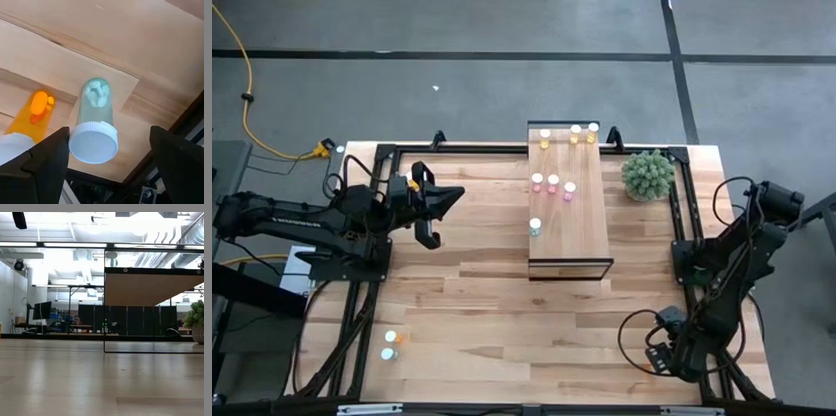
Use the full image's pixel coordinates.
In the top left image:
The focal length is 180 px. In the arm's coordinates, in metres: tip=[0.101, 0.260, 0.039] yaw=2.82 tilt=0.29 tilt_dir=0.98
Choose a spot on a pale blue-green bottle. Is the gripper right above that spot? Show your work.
Pale blue-green bottle: at (95, 121)
Where the gripper would land: (113, 132)
Error right in the image ≈ -0.011 m
Error up in the image ≈ 0.013 m
Image right, in the arm's axes = (cos(yaw), sin(yaw)) = (cos(2.82), sin(2.82)) = (-0.949, 0.316)
Image up, in the arm's axes = (-sin(yaw), cos(yaw)) = (-0.316, -0.949)
Move = error right × image right + error up × image up = -0.011 × (-0.949, 0.316) + 0.013 × (-0.316, -0.949) = (0.006, -0.016) m
New position = tip + move = (0.101, 0.260) + (0.006, -0.016) = (0.107, 0.244) m
Distance to move = √(0.006² + (-0.016)²) = 0.017 m
Lined up (within 0.02 m)? 0.017 < 0.02, so yes
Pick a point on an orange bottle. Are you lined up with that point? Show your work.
Orange bottle: at (27, 127)
Where the gripper would land: (113, 132)
Error right in the image ≈ -0.054 m
Error up in the image ≈ -0.002 m
Image right, in the arm's axes = (cos(yaw), sin(yaw)) = (cos(2.82), sin(2.82)) = (-0.949, 0.316)
Image up, in the arm's axes = (-sin(yaw), cos(yaw)) = (-0.316, -0.949)
Move = error right × image right + error up × image up = -0.054 × (-0.949, 0.316) + (-0.002) × (-0.316, -0.949) = (0.052, -0.015) m
New position = tip + move = (0.101, 0.260) + (0.052, -0.015) = (0.153, 0.245) m
Distance to move = √(0.052² + (-0.015)²) = 0.054 m
Lined up (within 0.02 m)? 0.054 ≥ 0.02, so no
